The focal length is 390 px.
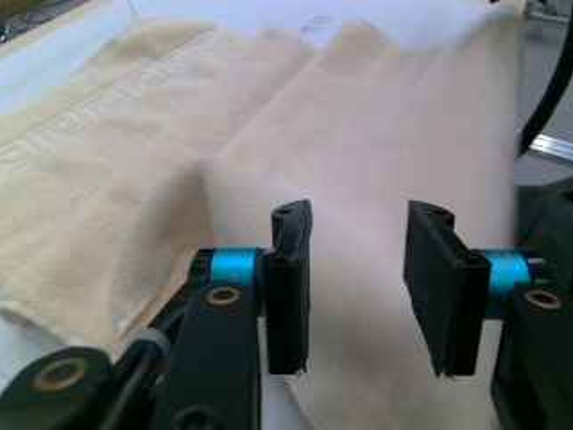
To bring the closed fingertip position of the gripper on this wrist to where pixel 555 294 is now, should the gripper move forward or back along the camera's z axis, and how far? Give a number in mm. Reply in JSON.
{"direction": "back", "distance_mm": 46}

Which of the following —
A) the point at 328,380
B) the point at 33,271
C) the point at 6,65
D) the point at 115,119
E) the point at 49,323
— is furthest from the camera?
the point at 6,65

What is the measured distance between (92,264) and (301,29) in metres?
0.36

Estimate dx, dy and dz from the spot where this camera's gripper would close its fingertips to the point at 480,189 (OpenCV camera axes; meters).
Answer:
(0.123, -0.027, 0.161)

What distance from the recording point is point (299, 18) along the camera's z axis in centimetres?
48.8

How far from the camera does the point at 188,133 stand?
355mm

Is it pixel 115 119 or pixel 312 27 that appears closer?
pixel 115 119

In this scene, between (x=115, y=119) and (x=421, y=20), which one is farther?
(x=421, y=20)

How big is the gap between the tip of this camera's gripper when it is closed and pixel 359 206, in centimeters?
16.8

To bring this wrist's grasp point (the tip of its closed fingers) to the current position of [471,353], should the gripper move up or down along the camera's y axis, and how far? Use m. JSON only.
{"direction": "down", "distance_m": 0.021}

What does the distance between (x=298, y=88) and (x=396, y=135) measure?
0.11 metres

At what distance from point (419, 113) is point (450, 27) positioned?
7.18 inches

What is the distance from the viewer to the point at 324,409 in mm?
179

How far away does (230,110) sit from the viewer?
375mm

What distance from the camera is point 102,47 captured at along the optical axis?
461mm

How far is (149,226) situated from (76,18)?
44.6 centimetres

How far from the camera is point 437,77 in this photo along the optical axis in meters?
0.37

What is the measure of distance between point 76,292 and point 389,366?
7.84 inches

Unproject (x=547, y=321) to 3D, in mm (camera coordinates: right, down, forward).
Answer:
(43, 18, 60)

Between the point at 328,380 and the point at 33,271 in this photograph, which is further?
the point at 33,271

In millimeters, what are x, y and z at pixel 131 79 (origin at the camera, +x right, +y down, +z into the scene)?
(-161, -142, 423)

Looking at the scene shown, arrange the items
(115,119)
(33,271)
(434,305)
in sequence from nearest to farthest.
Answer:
(434,305)
(33,271)
(115,119)

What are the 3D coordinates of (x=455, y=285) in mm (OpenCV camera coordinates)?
(33, 14, 72)

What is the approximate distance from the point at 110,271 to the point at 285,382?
0.14 metres

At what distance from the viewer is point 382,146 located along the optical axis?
320 mm

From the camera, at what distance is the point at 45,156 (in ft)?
1.15

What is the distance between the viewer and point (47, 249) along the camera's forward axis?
0.925 ft
